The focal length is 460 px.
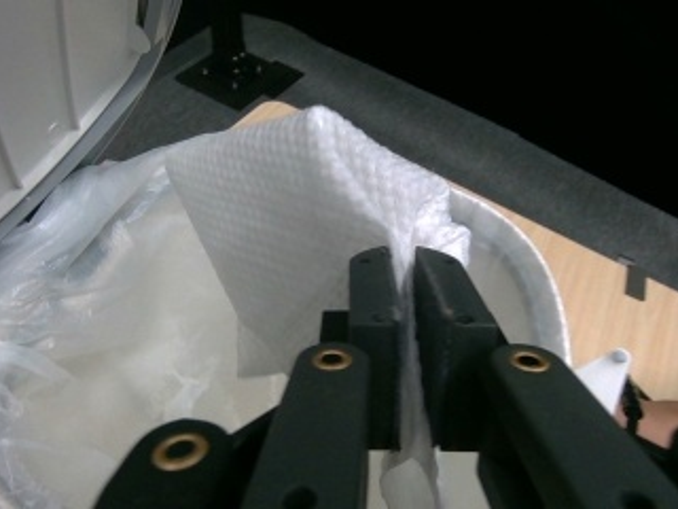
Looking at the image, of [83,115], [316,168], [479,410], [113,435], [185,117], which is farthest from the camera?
[185,117]

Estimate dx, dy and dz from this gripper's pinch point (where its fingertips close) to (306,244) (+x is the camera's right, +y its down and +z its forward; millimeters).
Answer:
(-25, -10, 28)

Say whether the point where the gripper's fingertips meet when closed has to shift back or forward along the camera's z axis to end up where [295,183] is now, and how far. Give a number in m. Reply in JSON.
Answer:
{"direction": "forward", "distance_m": 0.023}

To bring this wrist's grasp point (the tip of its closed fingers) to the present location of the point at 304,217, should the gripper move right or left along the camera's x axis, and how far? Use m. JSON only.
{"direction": "left", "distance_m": 0.025}

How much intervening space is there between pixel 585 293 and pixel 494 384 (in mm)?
487

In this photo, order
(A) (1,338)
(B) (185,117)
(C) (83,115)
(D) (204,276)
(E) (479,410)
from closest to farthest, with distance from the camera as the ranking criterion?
(E) (479,410) < (A) (1,338) < (C) (83,115) < (D) (204,276) < (B) (185,117)

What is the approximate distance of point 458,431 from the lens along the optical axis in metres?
0.079

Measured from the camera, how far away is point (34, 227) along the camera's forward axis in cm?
16.8

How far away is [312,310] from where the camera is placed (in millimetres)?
149

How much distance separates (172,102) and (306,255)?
65.84 inches

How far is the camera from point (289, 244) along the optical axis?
14.6 cm

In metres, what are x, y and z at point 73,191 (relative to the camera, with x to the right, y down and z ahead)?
(-0.103, -0.024, 0.182)

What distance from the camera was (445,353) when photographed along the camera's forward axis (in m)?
0.076

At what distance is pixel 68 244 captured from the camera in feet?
0.574

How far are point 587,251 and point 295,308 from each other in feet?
1.573

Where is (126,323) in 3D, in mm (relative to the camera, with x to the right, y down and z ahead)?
(-93, 30, 206)

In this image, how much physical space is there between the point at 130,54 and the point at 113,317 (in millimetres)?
110

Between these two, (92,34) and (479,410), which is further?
(92,34)

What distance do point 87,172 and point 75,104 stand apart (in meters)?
0.029

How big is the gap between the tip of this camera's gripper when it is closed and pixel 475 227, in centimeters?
12.3

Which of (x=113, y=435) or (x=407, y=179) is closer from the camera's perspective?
(x=407, y=179)

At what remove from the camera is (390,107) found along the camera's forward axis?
1.679m

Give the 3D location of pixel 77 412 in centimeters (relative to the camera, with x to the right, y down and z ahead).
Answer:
(-11.0, 6.7, 19.8)

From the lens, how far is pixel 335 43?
1.710 meters

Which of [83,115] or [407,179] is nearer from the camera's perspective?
[407,179]

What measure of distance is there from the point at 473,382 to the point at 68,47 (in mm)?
163

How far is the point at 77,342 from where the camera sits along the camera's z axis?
18.3cm
